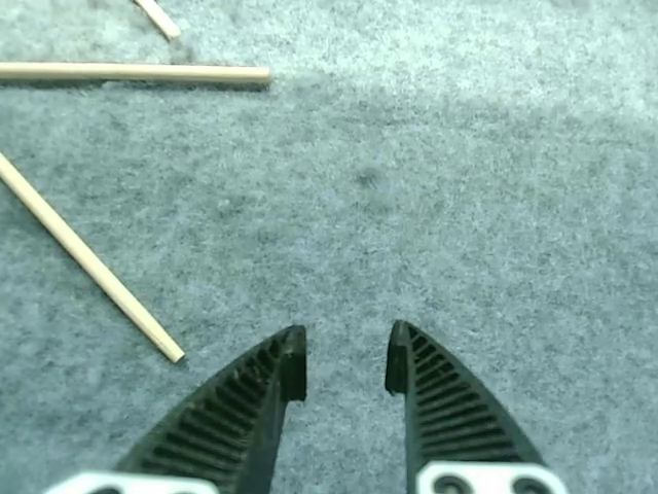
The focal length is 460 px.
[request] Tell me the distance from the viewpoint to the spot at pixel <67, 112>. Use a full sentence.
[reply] The depth of the spot at pixel <67, 112> is 7.0 inches.
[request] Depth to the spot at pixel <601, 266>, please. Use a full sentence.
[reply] In camera coordinates, the spot at pixel <601, 266> has a depth of 7.8 inches.
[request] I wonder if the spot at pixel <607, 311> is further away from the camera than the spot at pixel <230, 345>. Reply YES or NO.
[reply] YES
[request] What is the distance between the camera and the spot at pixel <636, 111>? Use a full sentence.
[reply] The depth of the spot at pixel <636, 111> is 9.1 inches.
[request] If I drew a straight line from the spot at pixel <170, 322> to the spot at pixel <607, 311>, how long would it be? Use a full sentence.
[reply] The spot at pixel <607, 311> lies at a distance from the spot at pixel <170, 322> of about 6.7 inches.
